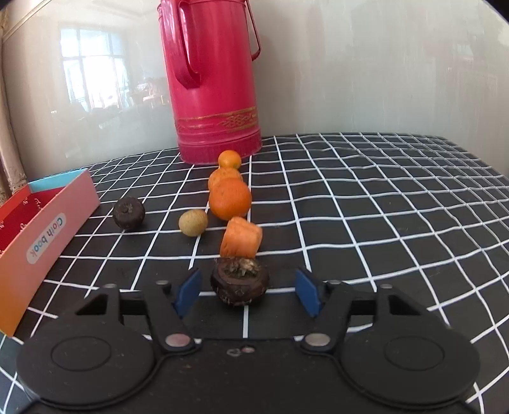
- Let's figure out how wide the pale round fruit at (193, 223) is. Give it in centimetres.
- 2.6 cm
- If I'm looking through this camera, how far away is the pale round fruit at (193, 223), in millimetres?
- 203 mm
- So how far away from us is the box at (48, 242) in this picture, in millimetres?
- 184 mm
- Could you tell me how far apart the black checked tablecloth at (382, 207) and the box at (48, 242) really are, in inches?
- 14.1 in
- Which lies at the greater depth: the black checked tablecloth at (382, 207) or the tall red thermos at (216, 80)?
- The tall red thermos
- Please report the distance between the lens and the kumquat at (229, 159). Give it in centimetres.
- 30.9 cm
